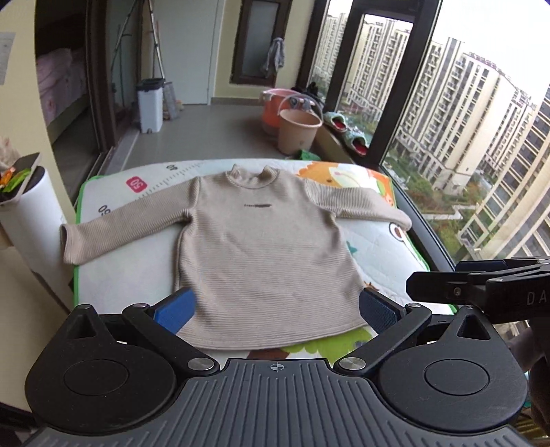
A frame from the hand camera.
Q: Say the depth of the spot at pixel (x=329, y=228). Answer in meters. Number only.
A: 0.517
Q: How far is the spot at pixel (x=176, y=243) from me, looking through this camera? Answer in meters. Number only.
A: 0.422
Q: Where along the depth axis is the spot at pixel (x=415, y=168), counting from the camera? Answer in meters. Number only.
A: 1.129
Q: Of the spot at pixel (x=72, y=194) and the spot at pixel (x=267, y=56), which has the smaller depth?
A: spot at pixel (x=72, y=194)
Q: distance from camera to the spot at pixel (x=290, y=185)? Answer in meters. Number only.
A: 0.569
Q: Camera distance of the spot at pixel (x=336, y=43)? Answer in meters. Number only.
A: 1.662
